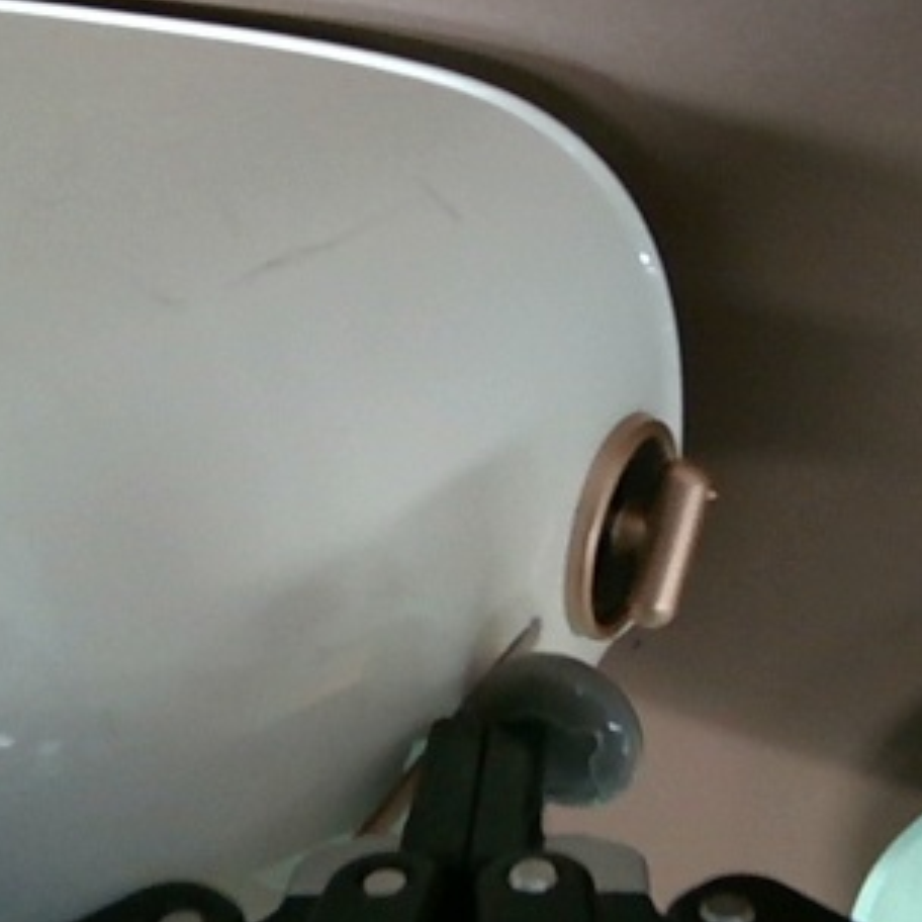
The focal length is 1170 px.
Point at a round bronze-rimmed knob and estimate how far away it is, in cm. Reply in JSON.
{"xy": [647, 529], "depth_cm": 19.7}
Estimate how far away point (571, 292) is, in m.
0.186
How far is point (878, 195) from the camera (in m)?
0.201
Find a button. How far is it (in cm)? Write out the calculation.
Pixel: (574, 729)
Edge pixels: (497, 665), (627, 783)
Size in the image = √((627 − 497)² + (783 − 665)²) = 176 px
Real size ≈ 2.5 cm
Distance = focal length × real size / size in the image = 1170 × 2.5 / 176 = 16.6 cm
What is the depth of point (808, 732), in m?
0.264
